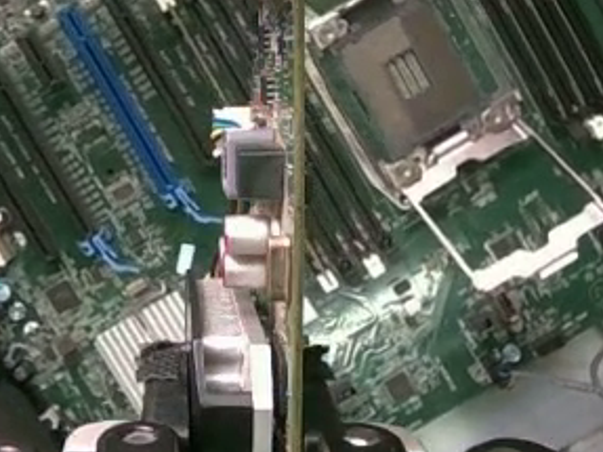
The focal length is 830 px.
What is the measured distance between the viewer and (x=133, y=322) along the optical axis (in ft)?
1.20

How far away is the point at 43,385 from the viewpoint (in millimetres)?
371

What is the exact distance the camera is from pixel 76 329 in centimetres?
36.8

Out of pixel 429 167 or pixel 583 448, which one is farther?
pixel 583 448

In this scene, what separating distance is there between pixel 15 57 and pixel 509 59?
0.721 ft

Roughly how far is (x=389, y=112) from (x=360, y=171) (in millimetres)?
29

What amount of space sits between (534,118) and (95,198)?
0.20 meters

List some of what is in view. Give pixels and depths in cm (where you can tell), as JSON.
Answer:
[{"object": "gpu", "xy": [284, 141]}, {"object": "CPU socket", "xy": [419, 64], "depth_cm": 37.2}, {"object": "green motherboard", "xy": [40, 247], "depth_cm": 35.0}]

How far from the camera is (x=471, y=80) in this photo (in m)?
0.38

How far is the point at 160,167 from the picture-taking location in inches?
13.85

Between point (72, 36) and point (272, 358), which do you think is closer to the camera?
point (272, 358)

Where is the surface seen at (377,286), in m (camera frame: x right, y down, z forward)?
(0.033, 0.027, 0.386)

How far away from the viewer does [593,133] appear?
0.38 m

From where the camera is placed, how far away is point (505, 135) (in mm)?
374

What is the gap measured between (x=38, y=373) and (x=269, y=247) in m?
0.26

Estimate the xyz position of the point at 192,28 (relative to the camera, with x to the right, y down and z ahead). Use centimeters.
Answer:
(-4.7, -8.6, 35.3)

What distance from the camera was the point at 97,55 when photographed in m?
0.34

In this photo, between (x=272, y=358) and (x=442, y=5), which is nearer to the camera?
(x=272, y=358)
